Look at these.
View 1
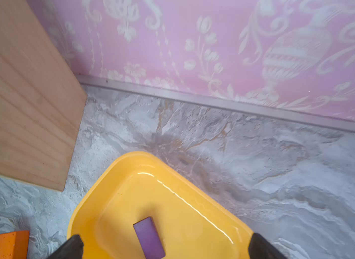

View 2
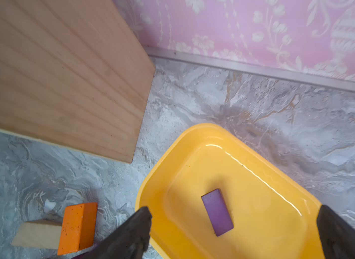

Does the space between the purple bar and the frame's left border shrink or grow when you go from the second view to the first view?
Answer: shrink
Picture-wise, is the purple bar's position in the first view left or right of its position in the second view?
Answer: left
